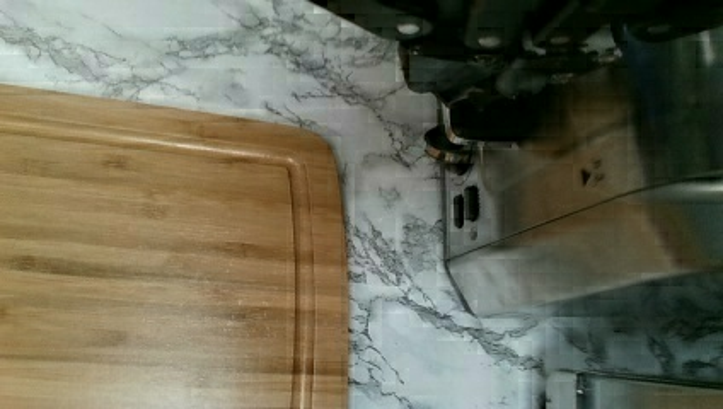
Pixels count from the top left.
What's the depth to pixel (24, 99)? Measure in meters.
0.252m.
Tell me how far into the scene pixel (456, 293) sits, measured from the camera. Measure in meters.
0.291m.
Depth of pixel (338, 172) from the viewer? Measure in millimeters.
294mm.
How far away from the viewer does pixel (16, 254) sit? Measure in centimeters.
23.4cm.
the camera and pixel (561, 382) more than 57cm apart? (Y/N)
N.
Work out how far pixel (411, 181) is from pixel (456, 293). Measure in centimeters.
6.8cm.
